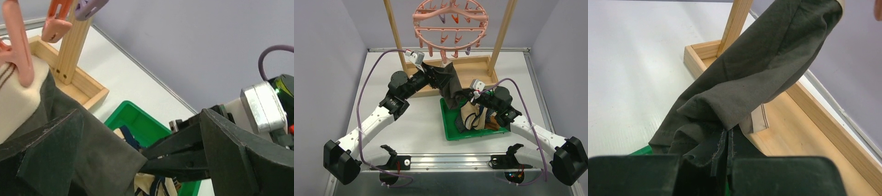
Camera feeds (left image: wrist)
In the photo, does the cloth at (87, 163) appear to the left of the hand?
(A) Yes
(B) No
(A)
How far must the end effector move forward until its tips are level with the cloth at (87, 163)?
6 mm
